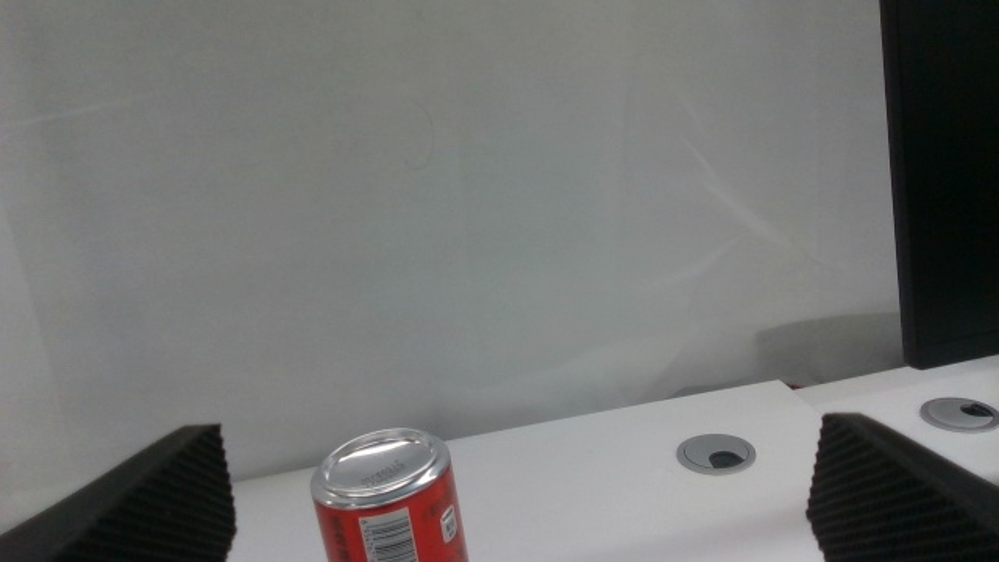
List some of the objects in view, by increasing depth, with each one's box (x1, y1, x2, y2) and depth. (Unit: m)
- red soda can: [311, 428, 468, 562]; 0.265 m
- black monitor: [880, 0, 999, 368]; 0.406 m

